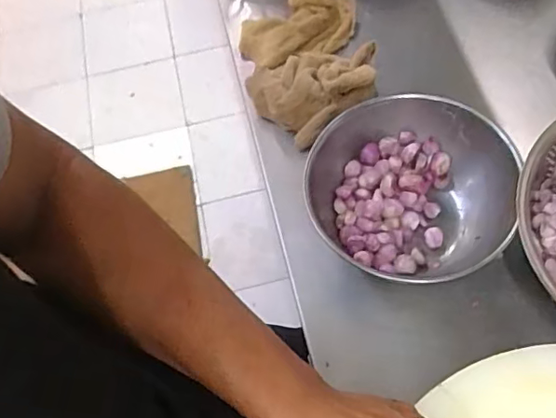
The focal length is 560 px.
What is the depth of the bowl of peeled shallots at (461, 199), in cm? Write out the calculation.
Endpoints: (303, 188), (517, 188)
Real size ~ 23.4 cm
Size in the image = 517 - 303 = 214 px
Depth = focal length * real size / size in the image = 560 * 23.4 / 214 = 61.2 cm
